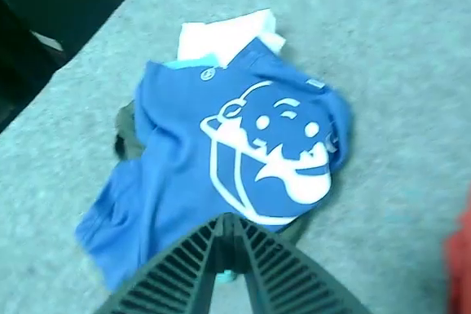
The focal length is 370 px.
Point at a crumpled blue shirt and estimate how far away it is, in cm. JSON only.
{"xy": [200, 144], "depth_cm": 30.7}
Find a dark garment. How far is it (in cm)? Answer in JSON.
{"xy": [127, 135], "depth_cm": 35.8}
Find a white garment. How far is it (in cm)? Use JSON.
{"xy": [223, 34], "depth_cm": 40.8}
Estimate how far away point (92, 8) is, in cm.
65.3
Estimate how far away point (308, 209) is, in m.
0.310
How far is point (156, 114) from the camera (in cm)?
34.4
